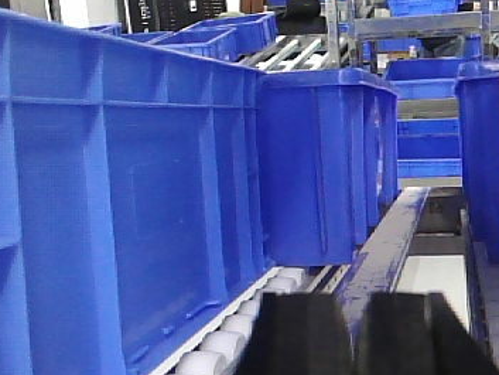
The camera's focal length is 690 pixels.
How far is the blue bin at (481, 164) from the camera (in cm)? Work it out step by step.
True size ≈ 15.4 cm
Endpoints: (477, 64), (485, 243)
Size in the image = √((485 - 477)² + (243 - 64)²) = 179 px
Distance = focal length × true size / size in the image = 690 × 15.4 / 179 = 59.4 cm
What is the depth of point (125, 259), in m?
0.337
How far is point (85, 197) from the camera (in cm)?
30.3
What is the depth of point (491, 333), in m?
0.418
